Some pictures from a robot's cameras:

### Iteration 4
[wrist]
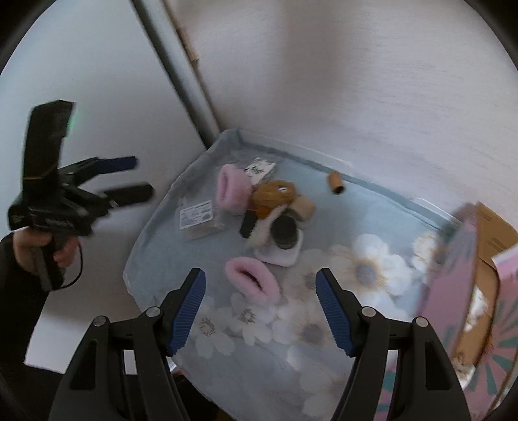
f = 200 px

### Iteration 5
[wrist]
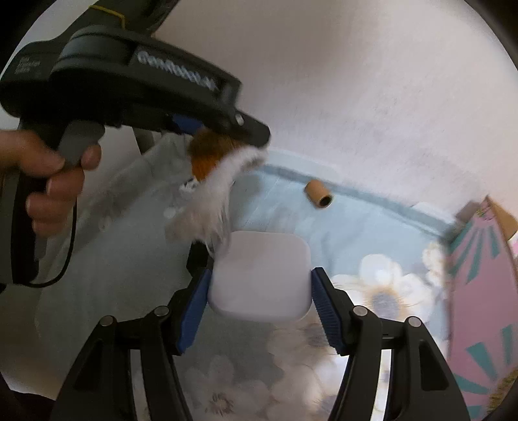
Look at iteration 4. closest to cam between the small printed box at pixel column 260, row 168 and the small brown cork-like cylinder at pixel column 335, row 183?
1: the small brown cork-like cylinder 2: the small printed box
1: the small brown cork-like cylinder
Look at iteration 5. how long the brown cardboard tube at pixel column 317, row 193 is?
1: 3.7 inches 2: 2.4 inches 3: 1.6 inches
3: 1.6 inches
